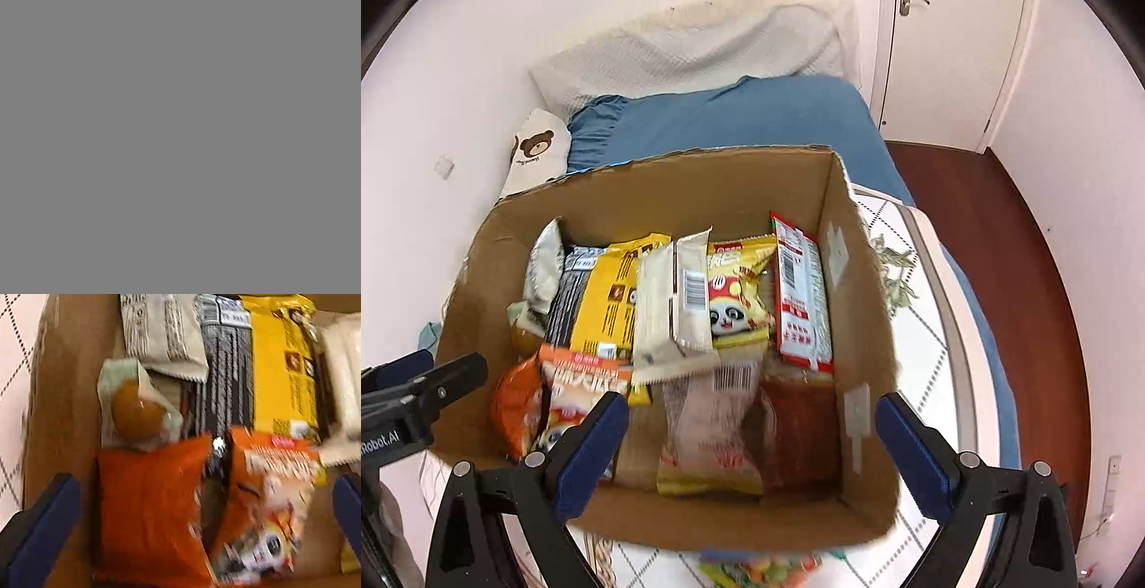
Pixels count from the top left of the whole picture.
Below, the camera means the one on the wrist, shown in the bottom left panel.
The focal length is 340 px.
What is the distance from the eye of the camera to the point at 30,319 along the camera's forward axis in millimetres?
273

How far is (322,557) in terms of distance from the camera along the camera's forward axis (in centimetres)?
23.8

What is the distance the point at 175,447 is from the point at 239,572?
0.298ft

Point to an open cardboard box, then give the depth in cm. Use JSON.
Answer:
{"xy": [73, 359], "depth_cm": 19.1}

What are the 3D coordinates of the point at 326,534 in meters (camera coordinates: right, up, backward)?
(0.113, -0.078, -0.242)

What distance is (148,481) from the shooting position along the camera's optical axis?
200mm

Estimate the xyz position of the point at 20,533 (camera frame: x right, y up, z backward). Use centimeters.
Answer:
(-4.3, -2.6, -8.1)

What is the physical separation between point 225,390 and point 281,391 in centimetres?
4.0

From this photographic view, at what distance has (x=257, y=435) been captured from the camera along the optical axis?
0.207 m

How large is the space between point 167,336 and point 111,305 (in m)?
0.062

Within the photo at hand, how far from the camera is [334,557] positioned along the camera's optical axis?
0.237 m

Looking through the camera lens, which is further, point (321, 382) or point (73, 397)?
point (321, 382)

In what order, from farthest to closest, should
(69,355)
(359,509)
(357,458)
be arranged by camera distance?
1. (357,458)
2. (69,355)
3. (359,509)

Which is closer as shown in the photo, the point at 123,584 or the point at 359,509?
the point at 359,509

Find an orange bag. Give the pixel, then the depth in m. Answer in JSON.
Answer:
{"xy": [149, 518], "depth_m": 0.192}

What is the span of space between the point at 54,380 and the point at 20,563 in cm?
11.8

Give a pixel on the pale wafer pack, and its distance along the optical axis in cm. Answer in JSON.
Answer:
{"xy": [358, 375], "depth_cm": 21.0}

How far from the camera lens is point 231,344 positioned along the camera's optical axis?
0.753ft

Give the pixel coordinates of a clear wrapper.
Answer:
(135,411)

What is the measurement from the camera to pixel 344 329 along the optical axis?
0.218 m

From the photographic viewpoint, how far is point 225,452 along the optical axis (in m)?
0.215
